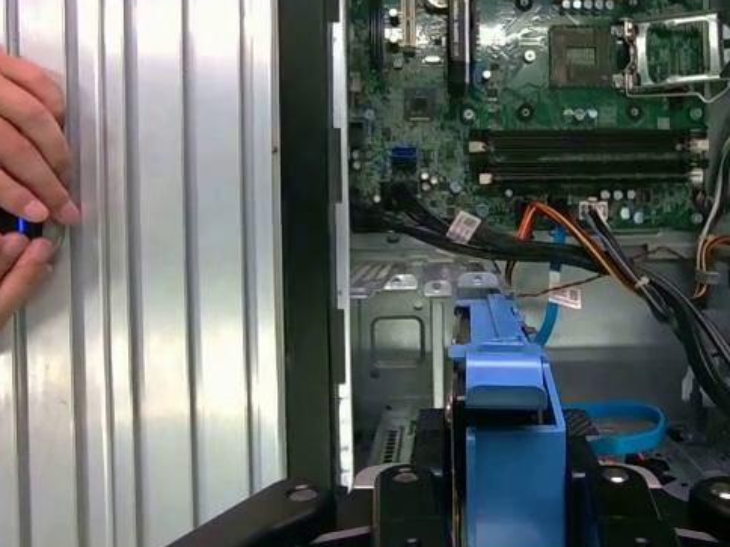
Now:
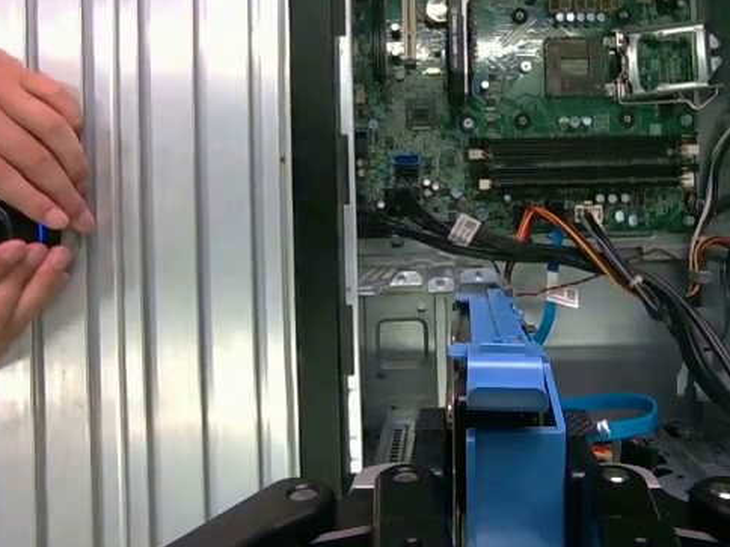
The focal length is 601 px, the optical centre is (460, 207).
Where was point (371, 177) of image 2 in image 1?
[367, 169]
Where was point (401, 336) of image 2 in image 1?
[397, 335]
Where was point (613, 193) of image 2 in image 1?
[618, 189]
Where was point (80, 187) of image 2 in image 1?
[63, 178]
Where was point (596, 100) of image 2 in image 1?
[603, 91]
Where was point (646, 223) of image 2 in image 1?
[652, 221]
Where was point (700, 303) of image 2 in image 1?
[707, 305]
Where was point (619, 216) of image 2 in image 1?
[624, 213]
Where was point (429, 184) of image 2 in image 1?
[427, 178]
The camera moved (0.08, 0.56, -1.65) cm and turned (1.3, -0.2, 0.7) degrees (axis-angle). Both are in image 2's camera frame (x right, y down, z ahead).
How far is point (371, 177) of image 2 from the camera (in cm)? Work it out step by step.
Same point in image 1: (367, 169)
Lens distortion: small
Without the rotation = (367, 169) rotated by (-1.3, 0.2, -0.7) degrees = (369, 184)
Shift in y = 184 - 177 = 7 px, too small to triangulate
Depth by eye ~ 41.9 cm
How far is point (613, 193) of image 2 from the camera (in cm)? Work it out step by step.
Same point in image 1: (618, 189)
Lens distortion: small
Without the rotation = (618, 189) rotated by (-1.3, 0.2, -0.7) degrees = (620, 201)
Shift in y = 201 - 193 = 8 px, too small to triangulate
Depth by eye ~ 42.1 cm
